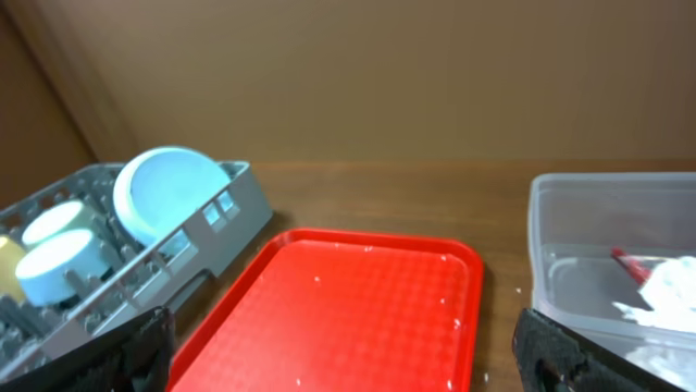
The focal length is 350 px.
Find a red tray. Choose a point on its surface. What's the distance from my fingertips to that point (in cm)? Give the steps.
Where the fingertips would meet: at (343, 324), depth ≈ 9.5 cm
Red tray: at (344, 315), depth ≈ 39.7 cm
Forward = object depth − fingertip depth = 39.7 − 9.5 = 30.2 cm
Right of the fingertips ≈ 0.0 cm
Down from the fingertips ≈ 10.0 cm
Total distance = √(forward² + right² + down²) = √(30.2² + 0.0² + 10.0²) = 31.8 cm
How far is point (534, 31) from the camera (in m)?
0.48
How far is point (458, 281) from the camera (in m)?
0.40
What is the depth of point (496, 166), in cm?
58.9
